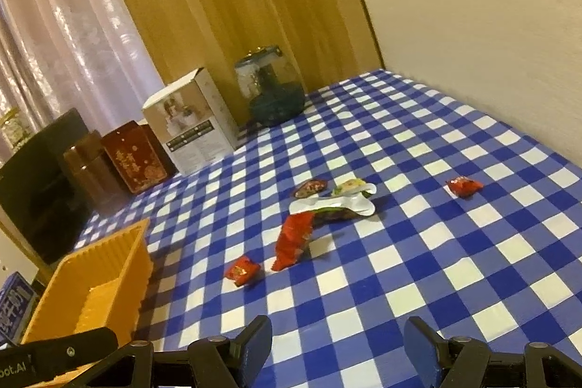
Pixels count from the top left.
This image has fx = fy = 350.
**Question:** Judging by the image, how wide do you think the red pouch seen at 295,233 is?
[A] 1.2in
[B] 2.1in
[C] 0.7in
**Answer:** A

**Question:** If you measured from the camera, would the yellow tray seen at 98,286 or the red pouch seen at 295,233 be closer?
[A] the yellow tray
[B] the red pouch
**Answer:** B

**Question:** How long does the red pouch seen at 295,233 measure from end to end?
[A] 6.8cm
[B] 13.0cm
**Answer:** A

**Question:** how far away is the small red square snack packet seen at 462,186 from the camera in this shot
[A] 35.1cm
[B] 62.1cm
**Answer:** A

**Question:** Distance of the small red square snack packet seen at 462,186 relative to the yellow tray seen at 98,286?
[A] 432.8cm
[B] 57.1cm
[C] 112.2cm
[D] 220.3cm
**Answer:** B

